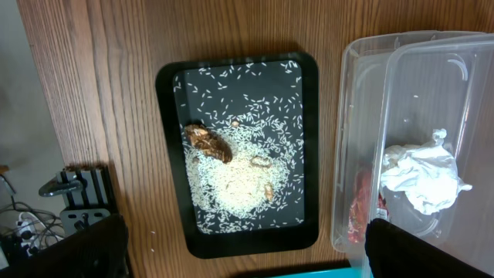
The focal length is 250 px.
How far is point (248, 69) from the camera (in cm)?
31.5
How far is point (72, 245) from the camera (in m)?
0.07
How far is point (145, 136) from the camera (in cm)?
33.9
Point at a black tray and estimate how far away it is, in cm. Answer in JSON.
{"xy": [296, 235], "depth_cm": 39.5}
